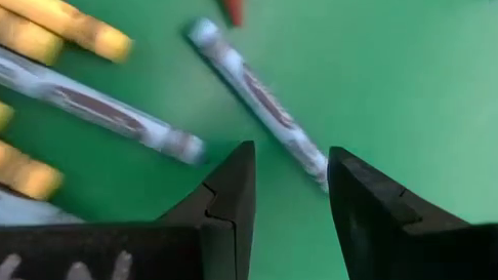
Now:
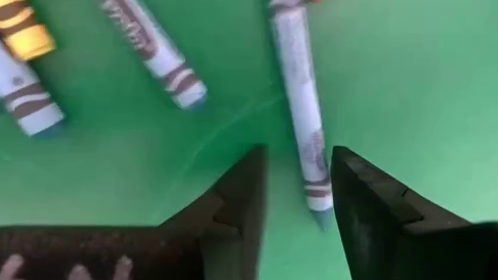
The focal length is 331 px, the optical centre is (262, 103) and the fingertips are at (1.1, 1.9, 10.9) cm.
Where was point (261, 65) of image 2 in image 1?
[226, 99]
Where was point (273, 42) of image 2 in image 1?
[226, 80]
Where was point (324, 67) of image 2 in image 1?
[277, 76]
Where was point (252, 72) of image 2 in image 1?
[223, 107]
